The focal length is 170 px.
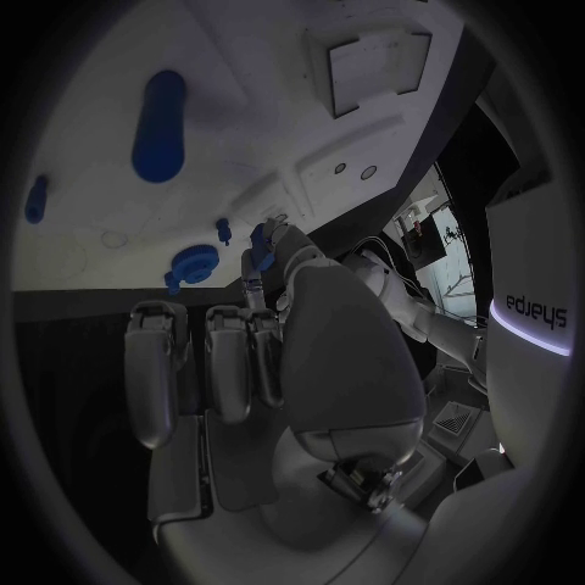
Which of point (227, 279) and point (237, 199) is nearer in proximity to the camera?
point (237, 199)

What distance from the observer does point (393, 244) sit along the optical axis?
3.733ft

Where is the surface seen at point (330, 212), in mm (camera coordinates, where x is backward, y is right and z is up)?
(-243, 67, 100)

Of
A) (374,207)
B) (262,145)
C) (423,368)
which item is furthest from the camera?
(423,368)

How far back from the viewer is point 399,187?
24.4cm

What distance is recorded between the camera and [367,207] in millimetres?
289

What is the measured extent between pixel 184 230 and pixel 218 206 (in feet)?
0.133

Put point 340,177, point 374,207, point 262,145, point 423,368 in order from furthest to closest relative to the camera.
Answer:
point 423,368
point 374,207
point 340,177
point 262,145

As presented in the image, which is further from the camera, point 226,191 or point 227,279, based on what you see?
point 227,279

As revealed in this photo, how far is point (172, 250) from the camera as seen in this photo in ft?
0.492

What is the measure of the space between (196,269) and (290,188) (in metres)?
0.132

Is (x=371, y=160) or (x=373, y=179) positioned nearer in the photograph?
(x=371, y=160)

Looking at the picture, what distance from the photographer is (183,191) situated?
9.8 cm

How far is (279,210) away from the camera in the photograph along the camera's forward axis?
0.174 m

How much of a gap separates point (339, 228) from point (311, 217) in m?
0.145

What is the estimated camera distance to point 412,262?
1226 millimetres

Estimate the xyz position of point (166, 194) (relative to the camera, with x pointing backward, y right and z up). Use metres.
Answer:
(-0.089, -0.087, 0.056)

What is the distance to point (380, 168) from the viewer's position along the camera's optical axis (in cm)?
17.0

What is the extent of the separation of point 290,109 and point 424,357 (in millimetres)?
1575

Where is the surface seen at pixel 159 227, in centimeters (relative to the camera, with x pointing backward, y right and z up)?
(-11.2, -11.2, 4.5)

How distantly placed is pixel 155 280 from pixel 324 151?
0.235 meters

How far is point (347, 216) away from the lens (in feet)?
0.979

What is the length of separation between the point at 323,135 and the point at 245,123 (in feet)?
0.209
